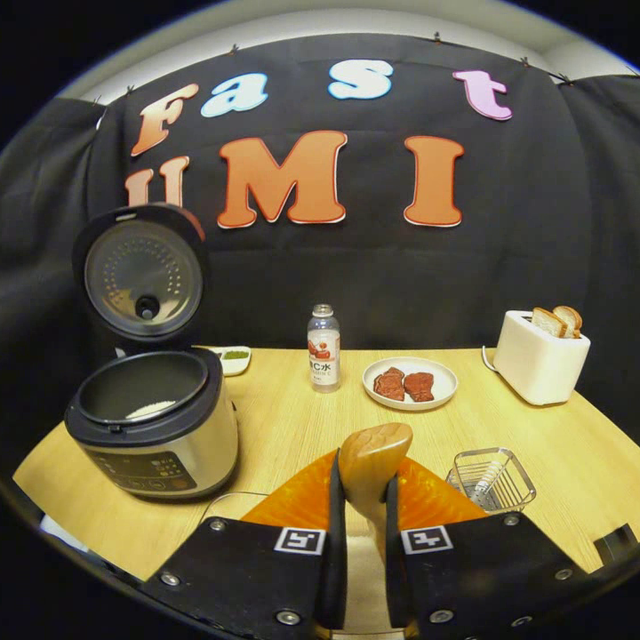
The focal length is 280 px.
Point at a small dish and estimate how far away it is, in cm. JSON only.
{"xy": [406, 363], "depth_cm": 69.9}
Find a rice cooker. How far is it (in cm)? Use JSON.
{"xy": [149, 414], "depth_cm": 22.3}
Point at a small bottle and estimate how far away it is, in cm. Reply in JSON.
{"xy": [324, 332], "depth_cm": 55.9}
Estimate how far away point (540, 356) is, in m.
0.476
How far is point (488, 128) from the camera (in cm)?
59.6
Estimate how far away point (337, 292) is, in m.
0.799
